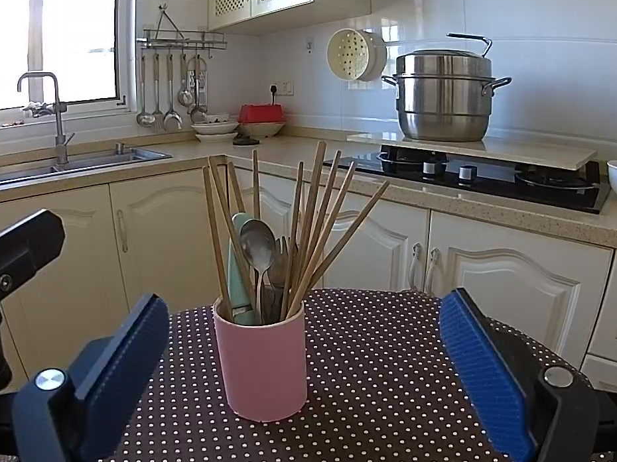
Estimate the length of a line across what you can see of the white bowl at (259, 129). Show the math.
Physical size ≈ 19.4 cm
Opposite edges: (240, 130), (281, 129)
Apparent size = √((281 − 240)² + (130 − 129)²) = 41 px
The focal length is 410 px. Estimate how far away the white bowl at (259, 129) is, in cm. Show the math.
Depth = focal length × physical size ÷ apparent size = 410 × 19.4 ÷ 41 = 194.0 cm
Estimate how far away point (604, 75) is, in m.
0.94
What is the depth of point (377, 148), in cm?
147.2
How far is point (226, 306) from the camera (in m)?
0.36
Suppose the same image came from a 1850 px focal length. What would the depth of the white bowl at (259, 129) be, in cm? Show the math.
Depth = focal length × physical size ÷ apparent size = 1850 × 19.4 ÷ 41 = 875.4 cm
